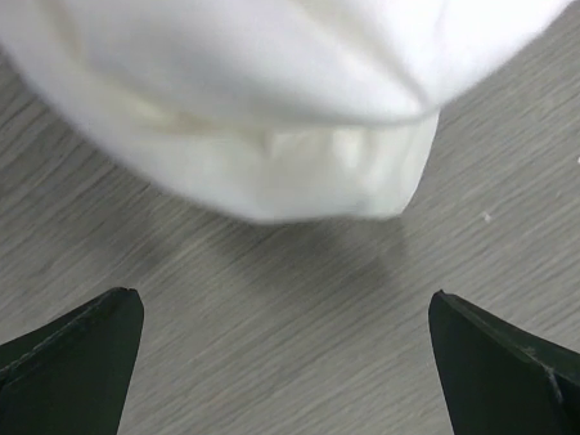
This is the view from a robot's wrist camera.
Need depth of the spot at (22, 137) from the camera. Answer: Maybe 15.0 centimeters.
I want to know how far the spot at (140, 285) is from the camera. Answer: 16.9 centimeters.
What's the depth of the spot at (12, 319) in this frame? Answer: Looks like 17.0 centimeters.
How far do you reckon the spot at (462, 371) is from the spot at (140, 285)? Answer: It's about 10.5 centimeters.
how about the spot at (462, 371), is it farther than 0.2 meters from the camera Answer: nope
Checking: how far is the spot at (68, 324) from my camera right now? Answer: Roughly 11.0 centimeters.
